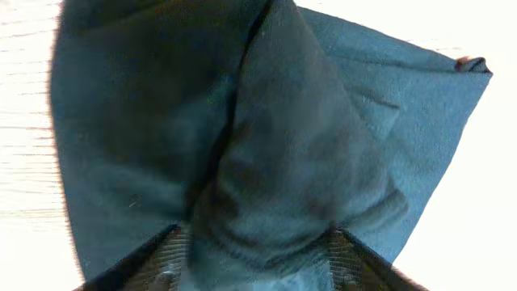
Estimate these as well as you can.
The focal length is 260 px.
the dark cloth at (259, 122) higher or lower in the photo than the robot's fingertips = higher
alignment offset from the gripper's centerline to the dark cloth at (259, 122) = right 0.1 centimeters and up 3.0 centimeters
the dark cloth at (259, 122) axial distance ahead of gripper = 3.9 centimeters
